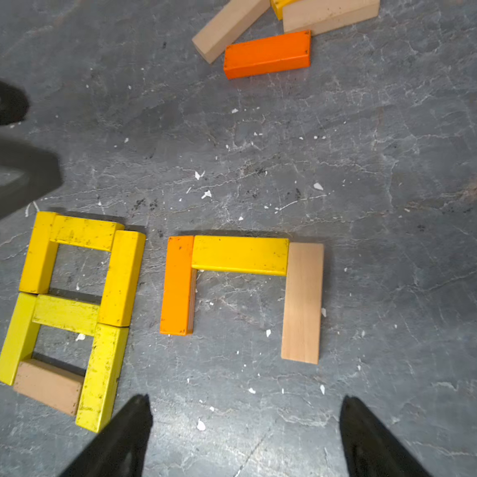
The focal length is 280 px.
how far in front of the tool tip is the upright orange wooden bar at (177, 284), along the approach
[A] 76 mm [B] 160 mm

B

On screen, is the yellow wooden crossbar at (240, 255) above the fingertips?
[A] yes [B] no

A

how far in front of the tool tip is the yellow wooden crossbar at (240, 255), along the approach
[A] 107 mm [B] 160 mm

B

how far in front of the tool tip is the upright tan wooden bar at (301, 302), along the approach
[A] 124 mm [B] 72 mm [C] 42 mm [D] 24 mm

A

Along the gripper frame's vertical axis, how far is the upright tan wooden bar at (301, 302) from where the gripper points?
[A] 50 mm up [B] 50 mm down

B

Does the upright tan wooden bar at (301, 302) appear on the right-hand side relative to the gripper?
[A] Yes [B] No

A

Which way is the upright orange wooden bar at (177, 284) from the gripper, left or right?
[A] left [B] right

A

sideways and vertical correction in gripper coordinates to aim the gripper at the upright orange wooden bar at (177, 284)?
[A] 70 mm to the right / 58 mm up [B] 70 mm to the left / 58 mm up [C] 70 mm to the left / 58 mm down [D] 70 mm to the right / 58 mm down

C

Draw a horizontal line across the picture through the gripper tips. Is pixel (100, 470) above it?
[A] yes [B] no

B

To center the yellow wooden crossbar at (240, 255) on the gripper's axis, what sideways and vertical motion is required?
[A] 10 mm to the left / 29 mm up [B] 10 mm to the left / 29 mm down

B

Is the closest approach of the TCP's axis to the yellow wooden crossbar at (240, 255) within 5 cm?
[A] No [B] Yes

B

